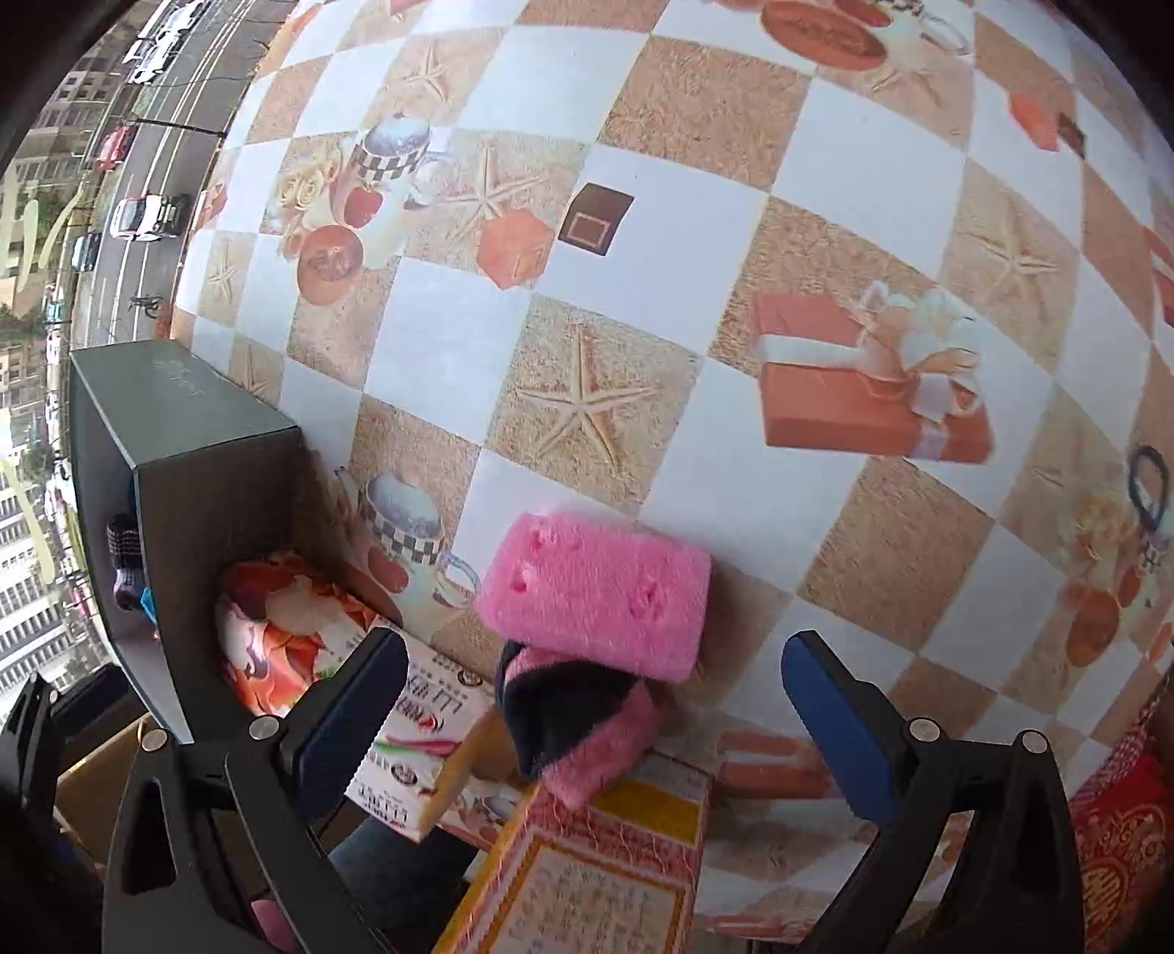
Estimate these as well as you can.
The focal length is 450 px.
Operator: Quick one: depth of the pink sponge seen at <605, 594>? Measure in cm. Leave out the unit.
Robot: 13.8
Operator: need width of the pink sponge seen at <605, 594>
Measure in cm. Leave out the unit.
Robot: 4.6
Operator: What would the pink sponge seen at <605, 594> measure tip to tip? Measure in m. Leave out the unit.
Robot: 0.072
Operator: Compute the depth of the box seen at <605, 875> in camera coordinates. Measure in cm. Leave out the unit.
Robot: 12.3
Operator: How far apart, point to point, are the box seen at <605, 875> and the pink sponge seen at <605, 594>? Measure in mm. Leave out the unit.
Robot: 108
